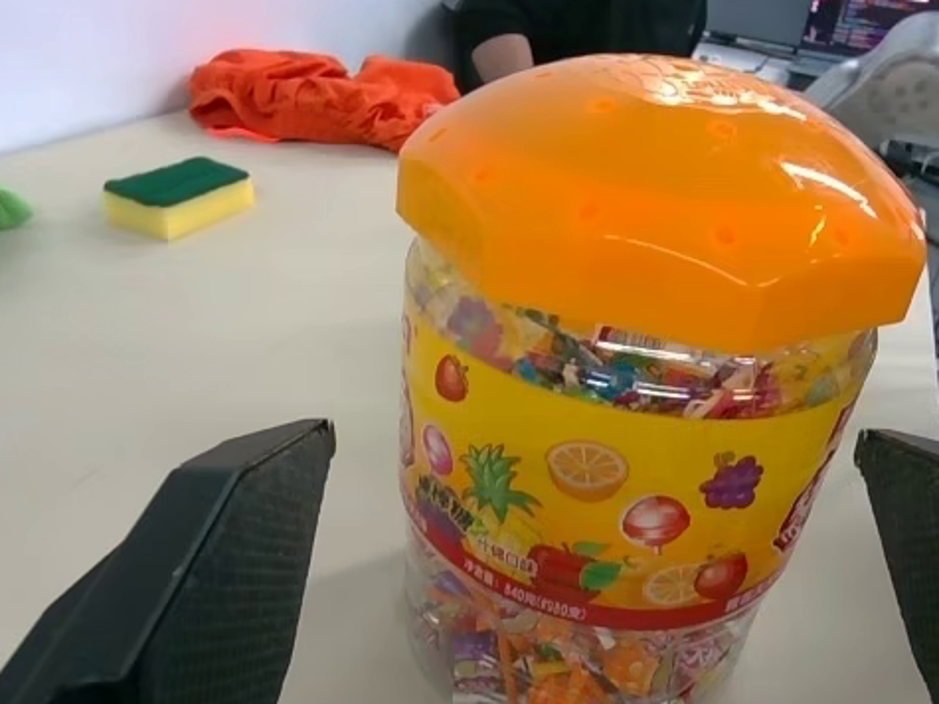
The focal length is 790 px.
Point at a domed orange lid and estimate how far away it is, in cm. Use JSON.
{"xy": [669, 198], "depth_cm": 14.7}
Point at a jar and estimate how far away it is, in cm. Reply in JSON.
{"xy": [659, 260], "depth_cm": 14.4}
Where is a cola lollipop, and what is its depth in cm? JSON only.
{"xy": [655, 521], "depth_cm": 17.7}
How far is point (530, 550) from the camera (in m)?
0.189
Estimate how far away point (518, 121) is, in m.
0.165
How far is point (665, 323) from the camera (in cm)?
14.8
